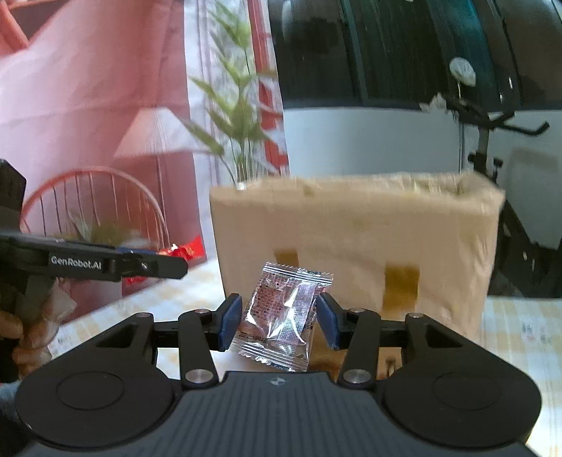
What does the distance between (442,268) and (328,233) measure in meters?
0.096

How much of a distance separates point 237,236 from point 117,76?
53.9 cm

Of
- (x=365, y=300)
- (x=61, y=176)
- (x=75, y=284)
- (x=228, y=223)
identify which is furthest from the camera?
(x=75, y=284)

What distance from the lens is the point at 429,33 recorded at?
1287mm

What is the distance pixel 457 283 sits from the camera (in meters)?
0.163

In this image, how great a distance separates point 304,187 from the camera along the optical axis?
0.223 m

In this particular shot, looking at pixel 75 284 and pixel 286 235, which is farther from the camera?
pixel 75 284

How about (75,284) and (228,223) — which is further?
(75,284)

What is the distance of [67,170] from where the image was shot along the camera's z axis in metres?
0.431

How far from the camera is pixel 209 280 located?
23.30 inches

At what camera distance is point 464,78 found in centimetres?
116.0

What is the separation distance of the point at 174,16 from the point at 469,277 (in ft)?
2.863

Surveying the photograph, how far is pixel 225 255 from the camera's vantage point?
1.020 ft

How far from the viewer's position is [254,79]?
797 mm

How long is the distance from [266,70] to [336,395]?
0.977m

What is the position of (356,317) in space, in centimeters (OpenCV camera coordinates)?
(2.8, 3.3, 9.4)

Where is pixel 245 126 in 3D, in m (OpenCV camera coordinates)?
(-0.111, -0.318, 0.793)

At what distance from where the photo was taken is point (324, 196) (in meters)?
0.211

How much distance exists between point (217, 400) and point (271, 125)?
2.995 ft

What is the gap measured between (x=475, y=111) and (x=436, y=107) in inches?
14.42

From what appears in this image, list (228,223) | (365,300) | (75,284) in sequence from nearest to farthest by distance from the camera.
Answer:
(365,300), (228,223), (75,284)

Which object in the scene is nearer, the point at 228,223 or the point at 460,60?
the point at 228,223

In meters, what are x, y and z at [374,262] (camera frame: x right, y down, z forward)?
(0.074, 0.026, 0.201)
